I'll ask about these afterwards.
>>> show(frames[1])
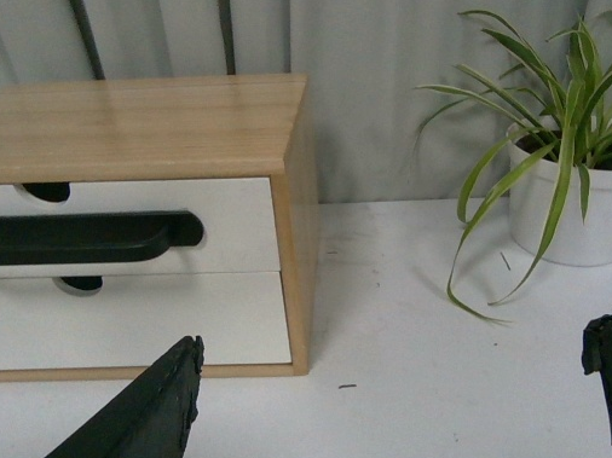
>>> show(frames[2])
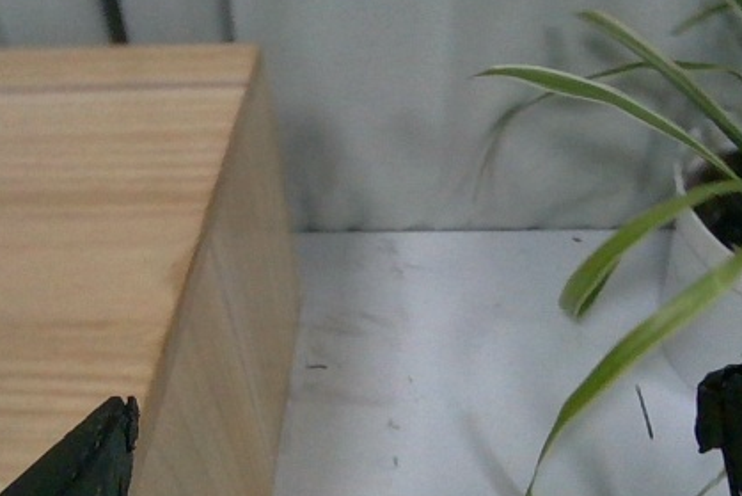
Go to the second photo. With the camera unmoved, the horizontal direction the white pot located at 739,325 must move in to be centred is left.
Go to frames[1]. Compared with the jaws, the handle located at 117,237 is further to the left in the image.
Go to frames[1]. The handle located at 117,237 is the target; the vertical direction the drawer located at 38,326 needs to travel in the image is up.
